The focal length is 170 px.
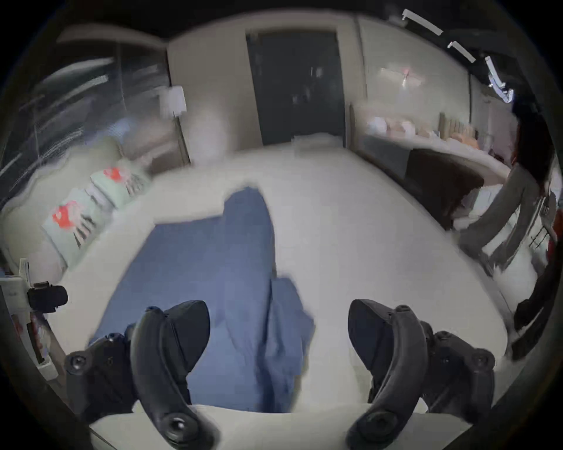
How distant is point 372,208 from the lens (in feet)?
1.417

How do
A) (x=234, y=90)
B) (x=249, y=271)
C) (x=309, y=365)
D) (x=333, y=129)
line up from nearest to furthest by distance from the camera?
(x=309, y=365) < (x=249, y=271) < (x=234, y=90) < (x=333, y=129)

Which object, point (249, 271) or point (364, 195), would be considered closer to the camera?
point (249, 271)

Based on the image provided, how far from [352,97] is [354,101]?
81mm

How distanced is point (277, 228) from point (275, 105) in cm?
261.8

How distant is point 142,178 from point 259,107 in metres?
2.058

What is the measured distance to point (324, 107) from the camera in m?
2.244

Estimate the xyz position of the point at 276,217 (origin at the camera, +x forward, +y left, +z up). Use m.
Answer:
(0.452, 0.014, 0.022)

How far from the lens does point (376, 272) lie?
0.890ft

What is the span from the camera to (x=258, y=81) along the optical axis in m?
1.928

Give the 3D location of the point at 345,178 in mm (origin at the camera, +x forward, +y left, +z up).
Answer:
(608, -251, 186)

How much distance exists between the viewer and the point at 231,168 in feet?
3.069

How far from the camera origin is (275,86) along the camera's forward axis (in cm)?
200.7

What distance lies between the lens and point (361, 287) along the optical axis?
254 mm

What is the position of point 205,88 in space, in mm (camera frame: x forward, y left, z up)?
(1867, 1212, 2192)

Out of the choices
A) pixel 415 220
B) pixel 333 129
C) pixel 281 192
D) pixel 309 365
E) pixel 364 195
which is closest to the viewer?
pixel 309 365

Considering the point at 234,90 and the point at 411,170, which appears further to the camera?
the point at 234,90

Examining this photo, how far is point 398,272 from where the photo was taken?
0.260 meters

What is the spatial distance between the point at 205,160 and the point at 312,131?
1.918 metres

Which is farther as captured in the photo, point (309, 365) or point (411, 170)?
point (411, 170)

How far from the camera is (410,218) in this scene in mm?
375

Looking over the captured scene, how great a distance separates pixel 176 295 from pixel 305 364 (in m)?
0.271

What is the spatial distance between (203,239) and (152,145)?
2.292m
